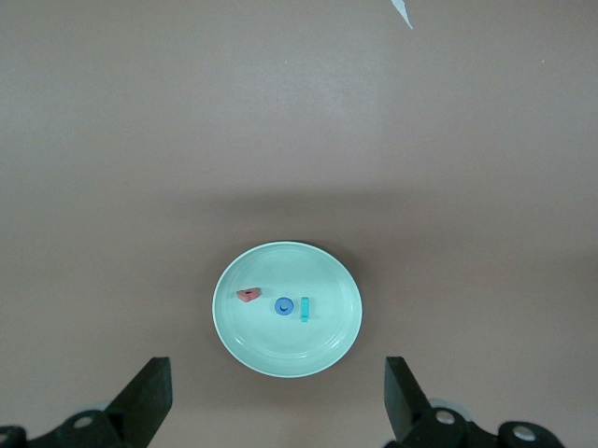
1. For the green plate at pixel column 233, row 327, what's the left/right correction for the gripper?
(a) left 3.3 in (b) right 3.3 in
a
2. distance camera the green plate at pixel column 233, row 327
(a) 9.8 in (b) 19.6 in
b
